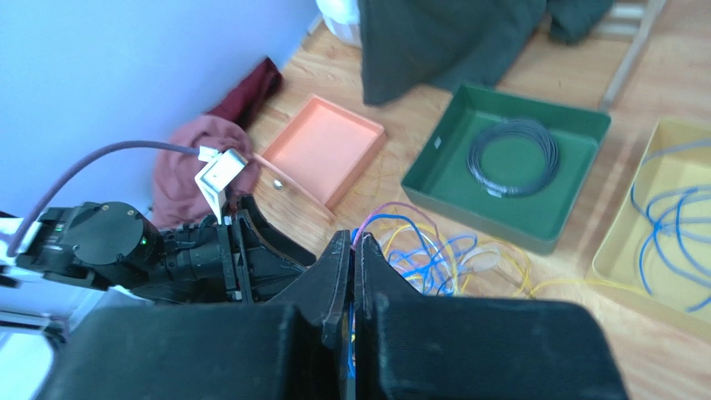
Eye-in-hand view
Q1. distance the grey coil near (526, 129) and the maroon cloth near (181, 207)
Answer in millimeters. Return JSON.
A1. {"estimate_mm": 608}

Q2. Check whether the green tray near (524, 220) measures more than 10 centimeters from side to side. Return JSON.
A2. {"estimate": true}

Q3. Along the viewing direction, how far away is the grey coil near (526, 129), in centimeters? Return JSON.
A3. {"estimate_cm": 50.6}

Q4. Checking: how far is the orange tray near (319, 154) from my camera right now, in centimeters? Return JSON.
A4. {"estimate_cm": 64.4}

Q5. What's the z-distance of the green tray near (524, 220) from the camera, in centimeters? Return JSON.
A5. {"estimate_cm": 46.1}

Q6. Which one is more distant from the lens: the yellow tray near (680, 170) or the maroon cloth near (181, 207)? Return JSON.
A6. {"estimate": "maroon cloth"}

